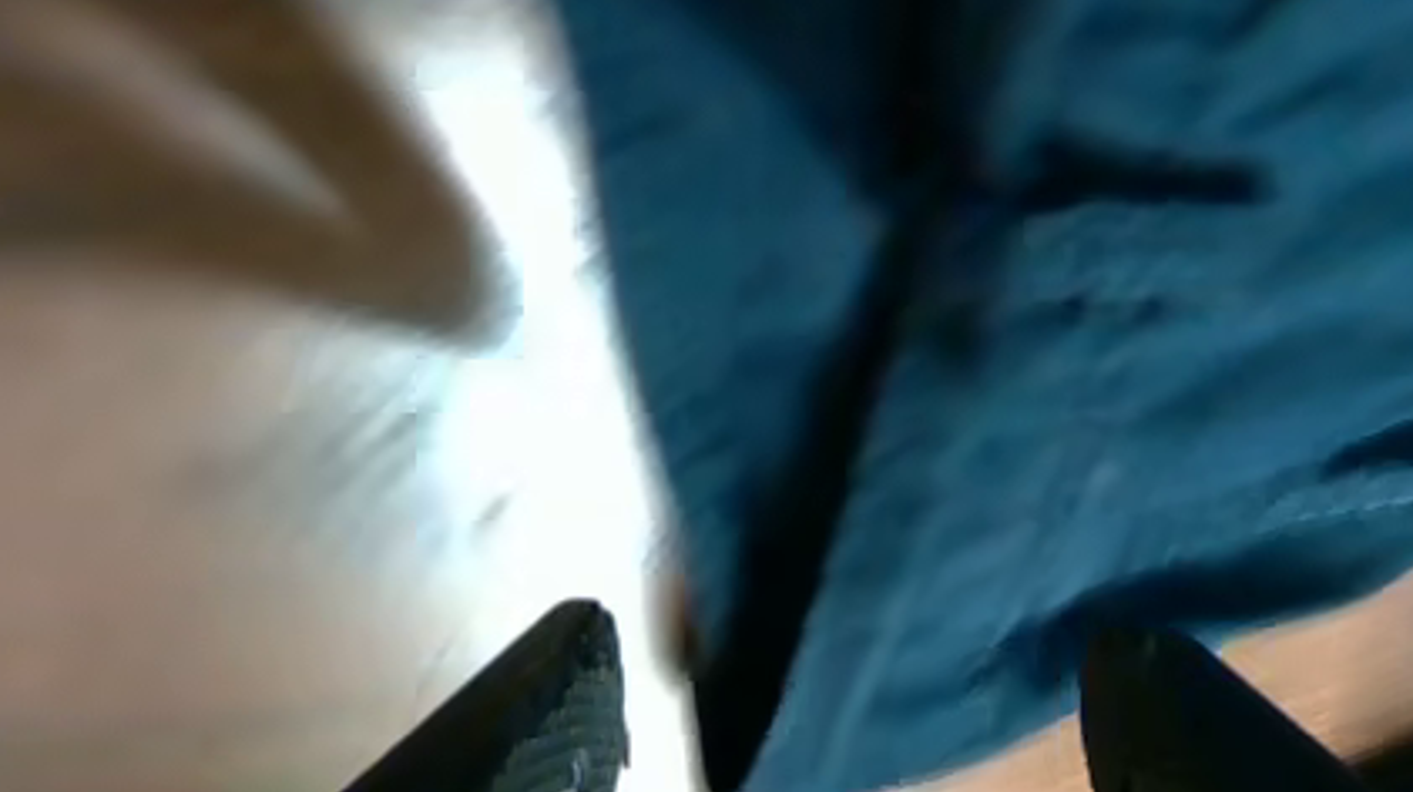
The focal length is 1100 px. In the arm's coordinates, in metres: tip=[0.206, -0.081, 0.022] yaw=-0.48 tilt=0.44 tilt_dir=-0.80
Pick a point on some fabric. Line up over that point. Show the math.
Fabric: pixel (1243, 45)
Where the gripper would land: (710, 394)
Gap right in the image ≈ 0.065 m
Gap up in the image ≈ 0.033 m
Image right, in the arm's axes = (cos(yaw), sin(yaw)) = (cos(-0.48), sin(-0.48)) = (0.887, -0.462)
Image up, in the arm's axes = (-sin(yaw), cos(yaw)) = (0.462, 0.887)
Move = gap right · image right + gap up · image up = 0.065 · (0.887, -0.462) + 0.033 · (0.462, 0.887) = (0.073, -0.001) m
Target = tip + move = (0.206, -0.081) + (0.073, -0.001) = (0.279, -0.082) m
Length of the move = √(0.073² + (-0.001)²) = 0.073 m
Lined up before the move (within 0.02 m)? 0.073 ≥ 0.02, so no
